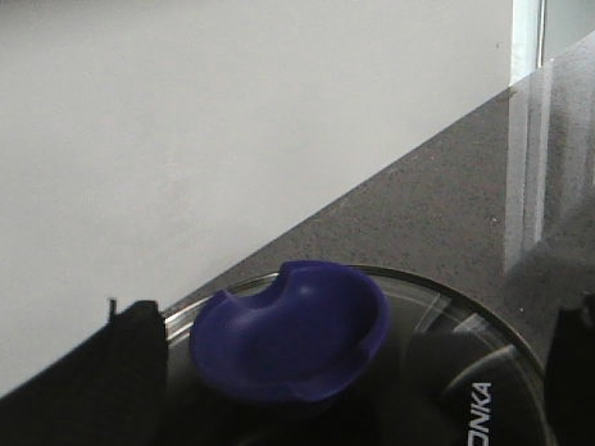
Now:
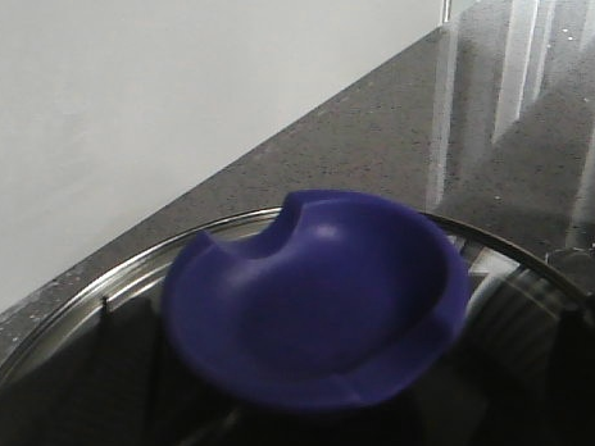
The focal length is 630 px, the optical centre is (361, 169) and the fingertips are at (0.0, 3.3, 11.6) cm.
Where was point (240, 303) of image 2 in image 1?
[241, 338]
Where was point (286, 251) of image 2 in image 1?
[278, 304]
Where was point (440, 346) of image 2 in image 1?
[361, 366]
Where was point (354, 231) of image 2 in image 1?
[325, 290]
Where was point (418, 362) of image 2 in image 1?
[348, 376]
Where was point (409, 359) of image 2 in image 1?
[342, 374]
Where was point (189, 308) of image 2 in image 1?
[206, 341]
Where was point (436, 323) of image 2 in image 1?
[360, 351]
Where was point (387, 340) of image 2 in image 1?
[333, 362]
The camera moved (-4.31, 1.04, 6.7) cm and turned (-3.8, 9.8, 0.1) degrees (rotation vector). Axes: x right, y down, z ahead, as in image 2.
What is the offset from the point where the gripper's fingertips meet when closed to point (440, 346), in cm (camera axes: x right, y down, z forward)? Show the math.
Same point in image 1: (361, 366)
Lens distortion: small
Corrected for the turn = (361, 366) rotated by (3.8, -9.8, -0.1) degrees = (253, 324)
Shift in x = 253 − 440 = -187 px
Pixels from centre = 253 − 361 = -108 px
Depth = (focal length × move right − pixels from centre × move ahead) ÷ shift = (630 × (-4.31) − (-108) × 6.7) ÷ (-187) = (-2715.3 − (-723.6)) ÷ (-187) = -1991.7 ÷ (-187) = 10.7 cm
Right of the camera = (x − centre x) × depth ÷ focal length = (440 − 361) × 10.7 ÷ 630 = 1.3 cm
Down from the camera = (y − centre y) × depth ÷ focal length = (346 − 169) × 10.7 ÷ 630 = 3.0 cm
Offset = (right, down, depth) − fingertips = (1.3, 3.0, 10.7) − (0.0, 3.3, 11.6) = (1.3, -0.3, -0.9) cm
Between the fingers? yes
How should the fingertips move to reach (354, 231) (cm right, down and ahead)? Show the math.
Same point in image 1: (325, 290)
Lens distortion: small
Corrected for the turn = (325, 290) rotated by (3.8, -9.8, -0.1) degrees = (216, 250)
Shift in x = 216 − 354 = -138 px
Pixels from centre = 216 − 361 = -145 px
Depth = (focal length × move right − pixels from centre × move ahead) ÷ shift = (630 × (-4.31) − (-145) × 6.7) ÷ (-138) = (-2715.3 − (-971.5)) ÷ (-138) = -1743.8 ÷ (-138) = 12.6 cm
Right of the camera = (x − centre x) × depth ÷ focal length = (354 − 361) × 12.6 ÷ 630 = -0.1 cm
Down from the camera = (y − centre y) × depth ÷ focal length = (231 − 169) × 12.6 ÷ 630 = 1.2 cm
Offset = (right, down, depth) − fingertips = (-0.1, 1.2, 12.6) − (0.0, 3.3, 11.6) = (-0.1, -2.1, 1.0) cm
Between the fingers? no
